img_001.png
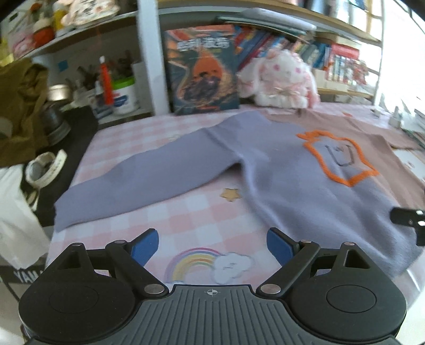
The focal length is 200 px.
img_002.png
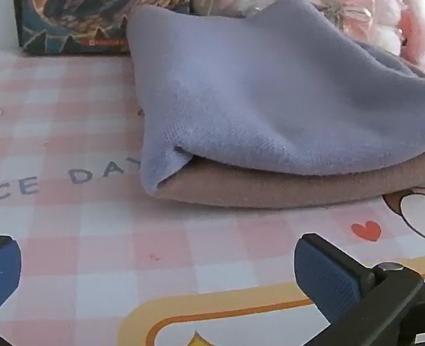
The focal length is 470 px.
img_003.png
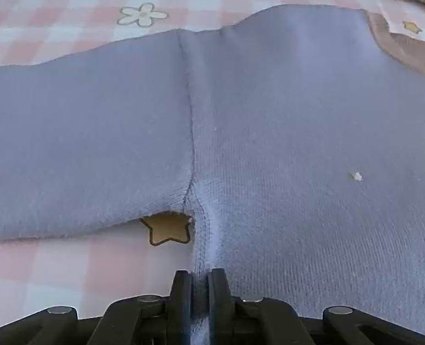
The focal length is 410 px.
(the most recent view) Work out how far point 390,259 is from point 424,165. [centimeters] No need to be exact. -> 7 centimeters
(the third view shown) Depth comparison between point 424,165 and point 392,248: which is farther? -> point 424,165
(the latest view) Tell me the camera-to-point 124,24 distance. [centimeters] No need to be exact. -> 30 centimeters
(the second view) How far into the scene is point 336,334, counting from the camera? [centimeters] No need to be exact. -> 8 centimeters
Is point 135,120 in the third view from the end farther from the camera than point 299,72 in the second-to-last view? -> yep
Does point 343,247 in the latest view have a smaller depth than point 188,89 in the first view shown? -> yep
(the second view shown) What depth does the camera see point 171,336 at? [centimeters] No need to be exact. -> 18 centimeters
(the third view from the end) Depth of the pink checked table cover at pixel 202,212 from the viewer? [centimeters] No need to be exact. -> 24 centimeters
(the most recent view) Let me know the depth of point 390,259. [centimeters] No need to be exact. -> 17 centimeters
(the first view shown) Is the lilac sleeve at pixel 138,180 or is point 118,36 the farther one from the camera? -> point 118,36
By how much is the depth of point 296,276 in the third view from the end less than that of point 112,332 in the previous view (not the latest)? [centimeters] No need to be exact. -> 11 centimeters
